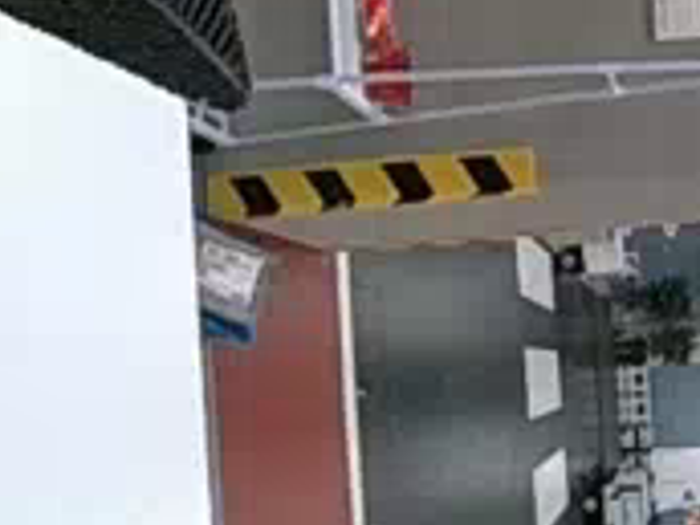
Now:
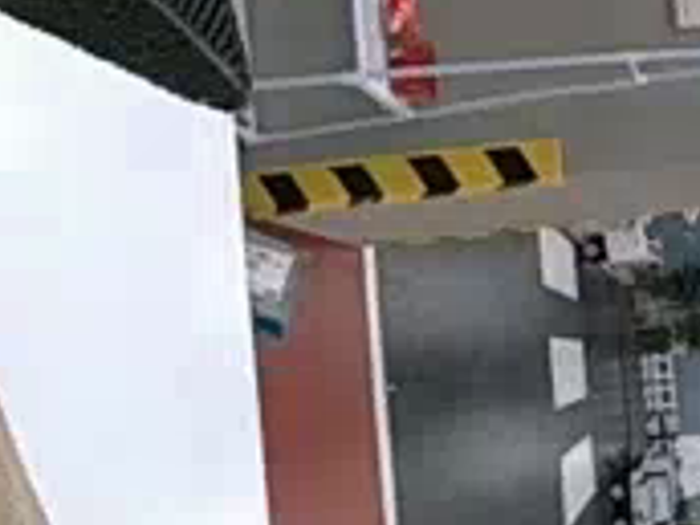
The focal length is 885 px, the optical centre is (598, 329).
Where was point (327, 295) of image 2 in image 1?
[296, 299]
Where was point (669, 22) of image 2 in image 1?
[647, 34]
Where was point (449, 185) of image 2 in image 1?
[423, 192]
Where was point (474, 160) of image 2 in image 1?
[448, 168]
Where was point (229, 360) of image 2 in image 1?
[170, 364]
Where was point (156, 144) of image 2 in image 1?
[96, 137]
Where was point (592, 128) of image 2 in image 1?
[568, 138]
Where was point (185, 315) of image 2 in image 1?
[122, 316]
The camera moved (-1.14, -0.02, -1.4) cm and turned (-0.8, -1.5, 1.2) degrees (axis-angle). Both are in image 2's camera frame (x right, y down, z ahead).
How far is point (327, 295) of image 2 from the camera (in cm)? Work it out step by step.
In image 1: (296, 299)
Lens distortion: small
Without the rotation = (296, 299) rotated by (0.8, 1.5, -1.2) degrees = (321, 293)
Parallax in x = 321 - 327 = -6 px, too small to triangulate
Depth ≈ 275.6 cm
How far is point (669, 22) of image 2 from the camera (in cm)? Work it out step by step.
In image 1: (647, 34)
Lens distortion: small
Without the rotation = (647, 34) rotated by (0.8, 1.5, -1.2) degrees = (664, 18)
Parallax in x = 664 - 669 = -5 px, too small to triangulate
Depth ≈ 203.2 cm
